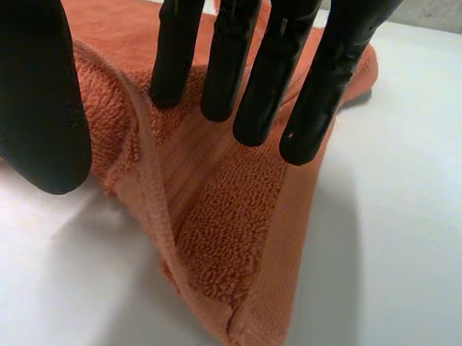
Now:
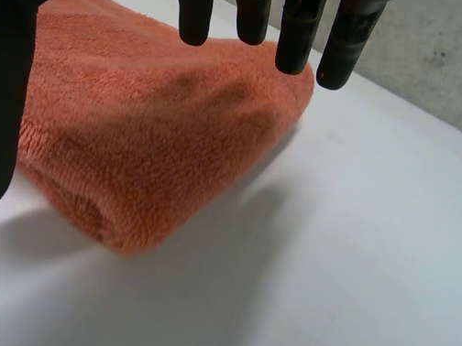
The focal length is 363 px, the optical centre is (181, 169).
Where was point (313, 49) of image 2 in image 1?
out of view
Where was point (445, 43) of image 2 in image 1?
out of view
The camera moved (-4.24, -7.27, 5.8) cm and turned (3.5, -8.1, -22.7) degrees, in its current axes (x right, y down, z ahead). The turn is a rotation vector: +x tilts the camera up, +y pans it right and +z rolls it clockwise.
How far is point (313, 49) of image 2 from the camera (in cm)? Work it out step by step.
Same point in image 1: out of view, so can't triangulate
Depth by eye ≈ 61.7 cm
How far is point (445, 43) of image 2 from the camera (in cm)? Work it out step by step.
Same point in image 1: out of view, so can't triangulate
Depth by eye ≈ 51.2 cm
